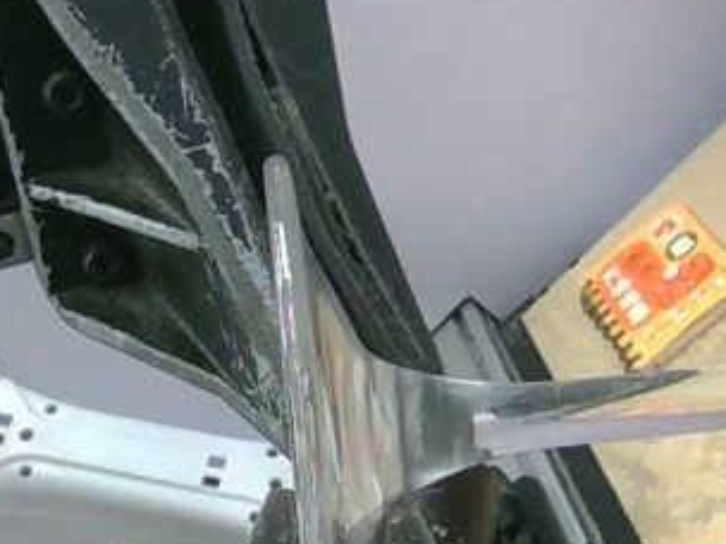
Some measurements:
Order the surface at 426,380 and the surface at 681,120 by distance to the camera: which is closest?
surface at 426,380

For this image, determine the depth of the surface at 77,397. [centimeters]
78

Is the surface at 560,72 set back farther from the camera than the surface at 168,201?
yep

